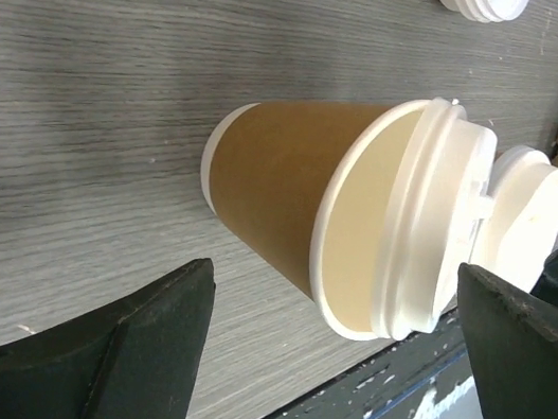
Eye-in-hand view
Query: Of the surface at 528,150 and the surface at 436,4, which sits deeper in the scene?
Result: the surface at 436,4
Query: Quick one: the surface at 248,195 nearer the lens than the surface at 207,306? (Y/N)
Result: N
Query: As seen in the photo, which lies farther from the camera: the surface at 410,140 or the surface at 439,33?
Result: the surface at 439,33
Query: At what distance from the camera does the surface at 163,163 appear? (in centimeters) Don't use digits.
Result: twenty centimetres
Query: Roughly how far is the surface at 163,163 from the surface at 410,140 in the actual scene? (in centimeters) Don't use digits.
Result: eleven centimetres
